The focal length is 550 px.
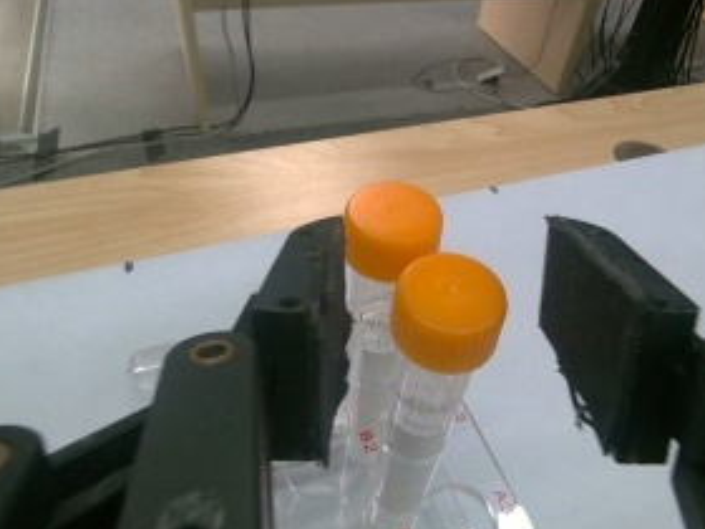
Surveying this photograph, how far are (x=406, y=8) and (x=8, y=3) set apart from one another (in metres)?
1.480

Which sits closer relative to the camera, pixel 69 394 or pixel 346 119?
pixel 69 394

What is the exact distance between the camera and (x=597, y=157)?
1.246ft

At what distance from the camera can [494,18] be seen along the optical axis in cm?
201.6

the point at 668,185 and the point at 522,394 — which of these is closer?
the point at 522,394

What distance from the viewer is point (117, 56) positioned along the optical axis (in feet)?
5.879

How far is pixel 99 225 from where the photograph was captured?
307mm

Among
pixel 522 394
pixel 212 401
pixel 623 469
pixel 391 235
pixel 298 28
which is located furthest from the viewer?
pixel 298 28

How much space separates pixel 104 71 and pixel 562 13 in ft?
4.694

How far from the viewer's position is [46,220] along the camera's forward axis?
30.9cm

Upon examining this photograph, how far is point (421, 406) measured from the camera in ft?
0.356

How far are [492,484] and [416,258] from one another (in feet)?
0.192

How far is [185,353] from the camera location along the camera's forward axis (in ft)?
0.239

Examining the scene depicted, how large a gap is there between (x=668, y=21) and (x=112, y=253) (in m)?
1.394

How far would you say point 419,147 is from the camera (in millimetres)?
376

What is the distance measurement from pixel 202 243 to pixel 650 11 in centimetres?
134.9

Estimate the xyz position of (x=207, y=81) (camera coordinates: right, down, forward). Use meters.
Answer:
(-0.425, -0.541, 1.629)

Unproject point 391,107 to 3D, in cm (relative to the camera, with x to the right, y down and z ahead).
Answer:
(12.1, -47.9, 164.7)

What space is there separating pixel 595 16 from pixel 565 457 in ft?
5.579

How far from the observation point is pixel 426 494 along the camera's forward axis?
12.2 cm

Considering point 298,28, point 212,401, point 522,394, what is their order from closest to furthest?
point 212,401, point 522,394, point 298,28

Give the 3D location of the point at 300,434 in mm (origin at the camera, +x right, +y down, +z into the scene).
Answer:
(-7, 25, 80)

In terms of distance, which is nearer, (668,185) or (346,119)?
(668,185)
